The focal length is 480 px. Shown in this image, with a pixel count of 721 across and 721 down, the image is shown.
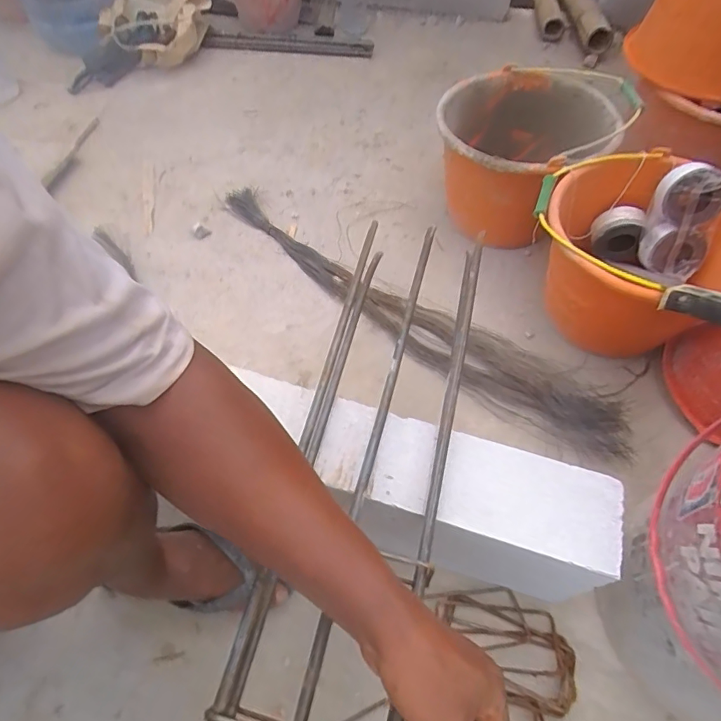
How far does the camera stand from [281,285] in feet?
3.138

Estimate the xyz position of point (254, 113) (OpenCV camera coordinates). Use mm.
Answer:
(-295, -688, 1353)

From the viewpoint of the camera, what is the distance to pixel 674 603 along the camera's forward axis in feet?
1.492

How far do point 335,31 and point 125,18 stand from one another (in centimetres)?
62.9

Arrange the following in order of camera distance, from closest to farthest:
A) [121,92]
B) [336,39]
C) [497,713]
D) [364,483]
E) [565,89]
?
1. [497,713]
2. [364,483]
3. [565,89]
4. [121,92]
5. [336,39]

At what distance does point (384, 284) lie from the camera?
949mm

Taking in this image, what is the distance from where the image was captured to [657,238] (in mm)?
789

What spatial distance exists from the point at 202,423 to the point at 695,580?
43.7cm

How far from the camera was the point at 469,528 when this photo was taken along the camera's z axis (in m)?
0.486

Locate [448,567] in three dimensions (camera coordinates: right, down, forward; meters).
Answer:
(0.119, 0.280, 0.658)

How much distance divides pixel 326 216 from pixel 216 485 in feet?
2.910

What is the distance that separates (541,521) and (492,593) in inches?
8.28

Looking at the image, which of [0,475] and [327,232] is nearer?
[0,475]

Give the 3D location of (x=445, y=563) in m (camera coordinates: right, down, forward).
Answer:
(0.115, 0.273, 0.652)

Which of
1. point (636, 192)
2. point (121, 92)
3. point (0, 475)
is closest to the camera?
point (0, 475)

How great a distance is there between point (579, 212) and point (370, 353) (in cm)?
44.4

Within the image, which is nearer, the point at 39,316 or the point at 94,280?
the point at 39,316

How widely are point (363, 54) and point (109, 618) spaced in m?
1.603

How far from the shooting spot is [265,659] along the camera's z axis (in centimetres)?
60.7

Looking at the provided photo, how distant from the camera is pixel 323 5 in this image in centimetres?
165.3

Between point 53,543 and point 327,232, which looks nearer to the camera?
point 53,543

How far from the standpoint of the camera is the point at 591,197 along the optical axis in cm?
83.1

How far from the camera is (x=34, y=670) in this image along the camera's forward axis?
619 mm
